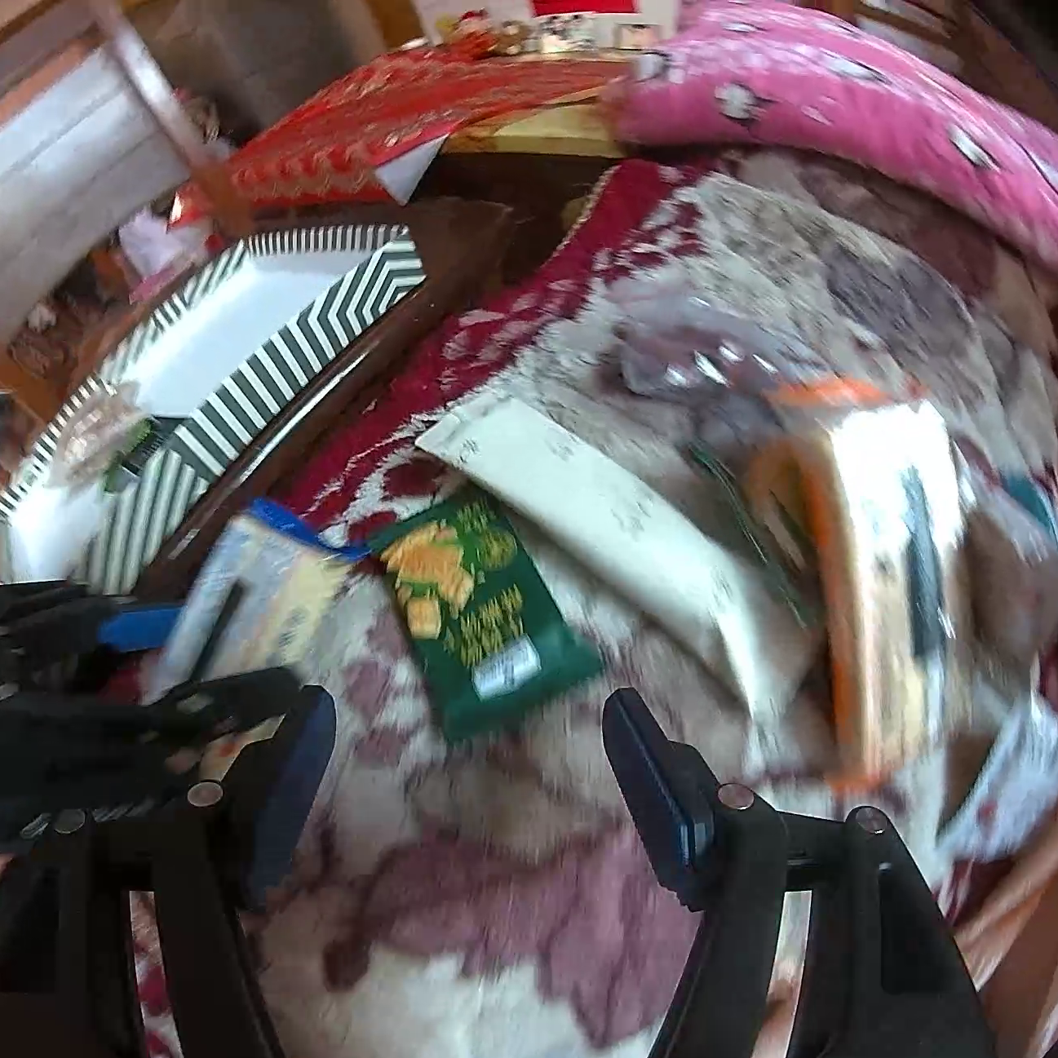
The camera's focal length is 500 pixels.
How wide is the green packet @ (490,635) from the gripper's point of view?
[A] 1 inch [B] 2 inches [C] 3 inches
B
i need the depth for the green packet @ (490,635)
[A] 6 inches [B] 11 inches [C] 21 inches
A
